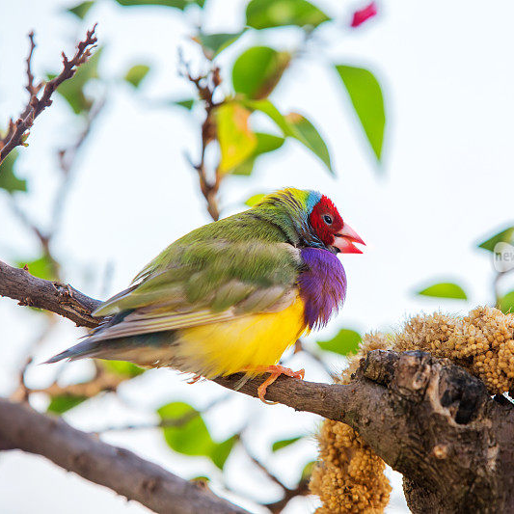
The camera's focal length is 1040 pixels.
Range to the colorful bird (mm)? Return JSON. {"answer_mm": 397}
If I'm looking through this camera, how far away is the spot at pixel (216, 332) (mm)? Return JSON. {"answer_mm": 388}
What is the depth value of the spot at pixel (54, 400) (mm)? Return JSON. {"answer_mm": 516}
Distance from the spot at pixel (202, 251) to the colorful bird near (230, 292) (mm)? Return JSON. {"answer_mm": 25}
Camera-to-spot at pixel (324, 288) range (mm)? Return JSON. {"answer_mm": 415}
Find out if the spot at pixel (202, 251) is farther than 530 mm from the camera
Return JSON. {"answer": false}
